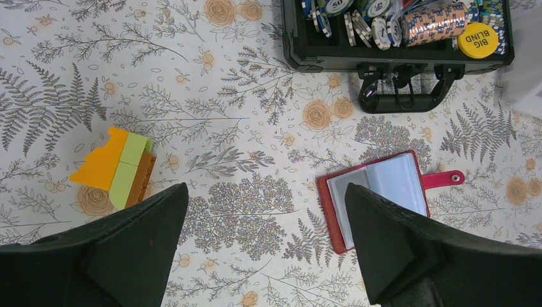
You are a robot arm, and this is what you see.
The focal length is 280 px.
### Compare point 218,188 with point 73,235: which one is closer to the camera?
point 73,235

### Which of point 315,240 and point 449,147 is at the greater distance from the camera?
point 449,147

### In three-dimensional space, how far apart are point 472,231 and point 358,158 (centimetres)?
22.6

